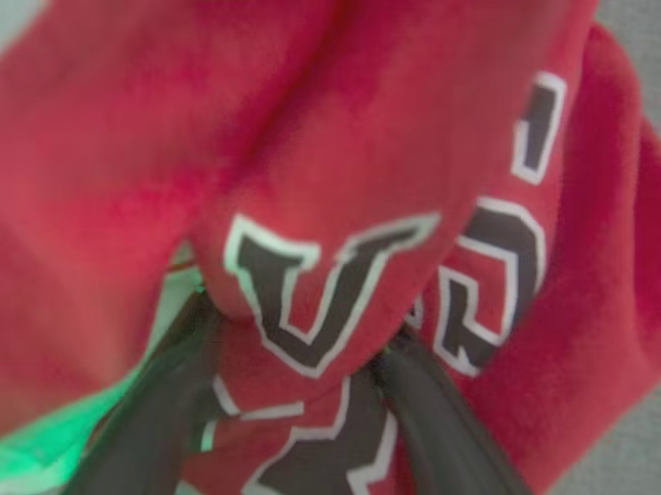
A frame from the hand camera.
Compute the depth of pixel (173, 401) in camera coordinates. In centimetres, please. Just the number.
6.7
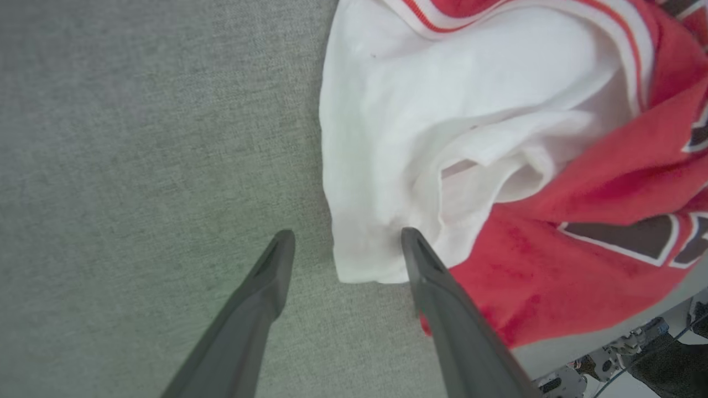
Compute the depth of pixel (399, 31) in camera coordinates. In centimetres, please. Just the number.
11.6
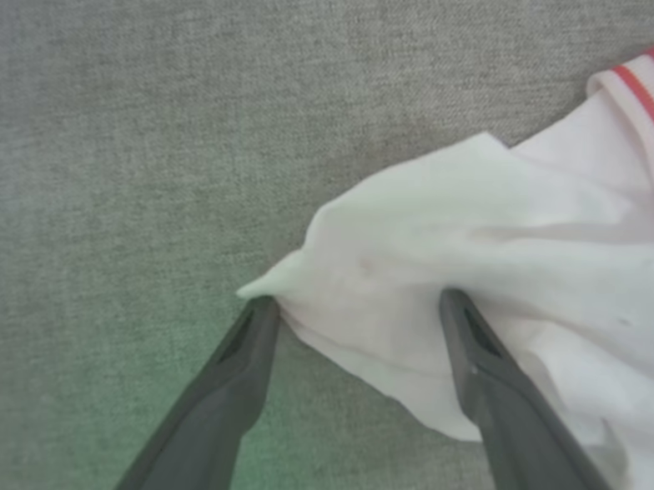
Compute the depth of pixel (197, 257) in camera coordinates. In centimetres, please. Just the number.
10.5
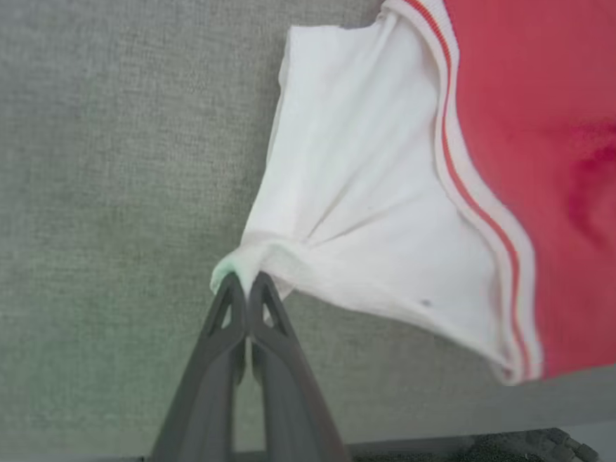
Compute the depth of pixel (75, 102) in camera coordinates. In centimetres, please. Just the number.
11.8
